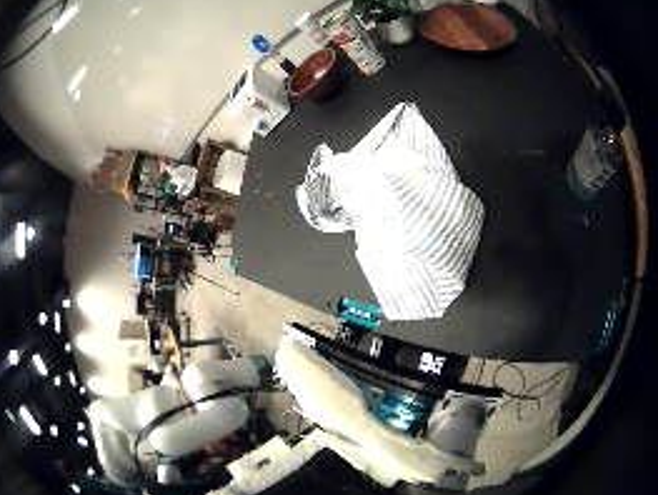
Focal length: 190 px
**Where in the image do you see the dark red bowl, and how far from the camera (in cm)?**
(313, 73), 47 centimetres

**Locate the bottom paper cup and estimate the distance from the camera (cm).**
I can't tell, because I don't see any bottom paper cup.

